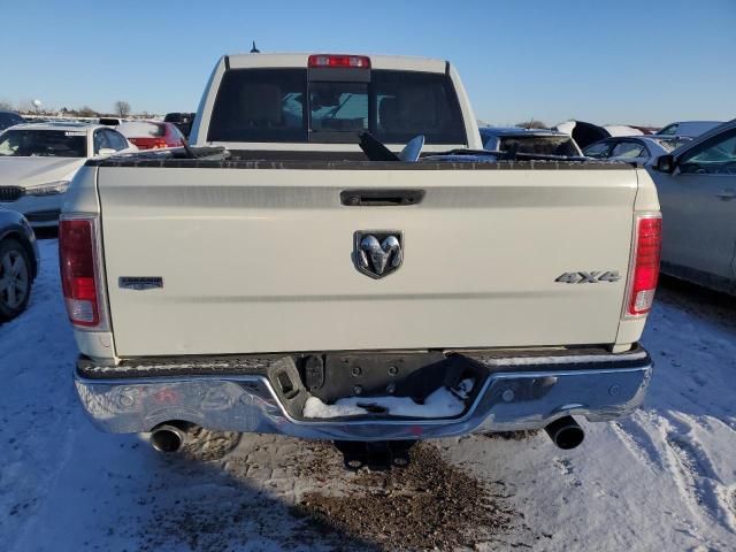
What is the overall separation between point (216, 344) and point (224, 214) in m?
0.55

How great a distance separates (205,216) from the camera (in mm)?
2166

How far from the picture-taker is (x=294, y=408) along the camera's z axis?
2.34m

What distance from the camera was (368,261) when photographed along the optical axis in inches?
89.0

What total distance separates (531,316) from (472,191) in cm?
62

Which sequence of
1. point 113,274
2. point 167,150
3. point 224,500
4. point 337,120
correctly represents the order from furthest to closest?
point 337,120, point 167,150, point 224,500, point 113,274

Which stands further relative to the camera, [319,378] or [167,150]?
[167,150]

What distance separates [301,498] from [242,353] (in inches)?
38.3

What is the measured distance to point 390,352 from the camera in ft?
7.91

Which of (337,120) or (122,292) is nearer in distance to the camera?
(122,292)

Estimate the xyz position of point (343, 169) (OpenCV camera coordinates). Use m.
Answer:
(-0.10, -0.43, 2.21)

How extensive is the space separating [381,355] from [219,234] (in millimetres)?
865

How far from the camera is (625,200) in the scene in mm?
2332

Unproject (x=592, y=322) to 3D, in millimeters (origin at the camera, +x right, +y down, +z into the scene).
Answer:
(1004, 208, 2434)

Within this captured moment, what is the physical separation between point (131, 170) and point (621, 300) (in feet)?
6.99

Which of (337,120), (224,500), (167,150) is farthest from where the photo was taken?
(337,120)

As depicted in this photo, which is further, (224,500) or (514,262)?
(224,500)

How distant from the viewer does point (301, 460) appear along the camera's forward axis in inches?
124

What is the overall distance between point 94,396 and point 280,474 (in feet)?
3.83

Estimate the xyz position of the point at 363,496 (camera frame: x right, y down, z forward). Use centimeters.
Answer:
(-2, 116, 286)

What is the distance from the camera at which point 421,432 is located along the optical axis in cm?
233

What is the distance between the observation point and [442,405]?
241 cm

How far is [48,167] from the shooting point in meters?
9.16
